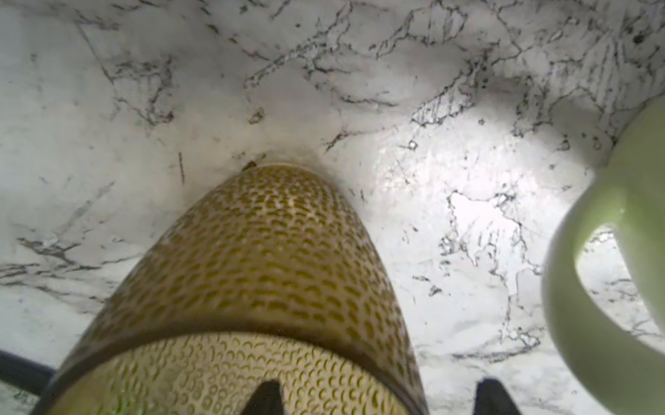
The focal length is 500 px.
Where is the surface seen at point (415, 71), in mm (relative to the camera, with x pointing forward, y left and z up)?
(139, -24, 37)

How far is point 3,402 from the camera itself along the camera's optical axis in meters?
0.20

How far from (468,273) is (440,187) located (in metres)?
0.03

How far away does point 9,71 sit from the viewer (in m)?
0.14

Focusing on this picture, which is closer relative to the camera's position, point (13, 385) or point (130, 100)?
point (130, 100)

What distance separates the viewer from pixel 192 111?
0.474 ft

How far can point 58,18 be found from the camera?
0.13m

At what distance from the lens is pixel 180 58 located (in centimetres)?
13.7

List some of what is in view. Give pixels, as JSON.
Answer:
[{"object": "tumbler", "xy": [257, 256]}]

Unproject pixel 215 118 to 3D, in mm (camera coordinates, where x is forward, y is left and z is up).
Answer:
(145, 34, 25)

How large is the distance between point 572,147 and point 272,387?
112mm

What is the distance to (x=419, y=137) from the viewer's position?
0.488 ft

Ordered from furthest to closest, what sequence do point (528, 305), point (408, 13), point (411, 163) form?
point (528, 305), point (411, 163), point (408, 13)

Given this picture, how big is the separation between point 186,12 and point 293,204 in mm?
56

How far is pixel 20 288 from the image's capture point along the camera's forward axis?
0.566ft

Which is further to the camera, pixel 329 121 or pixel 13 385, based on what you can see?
pixel 13 385

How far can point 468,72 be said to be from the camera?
0.457ft
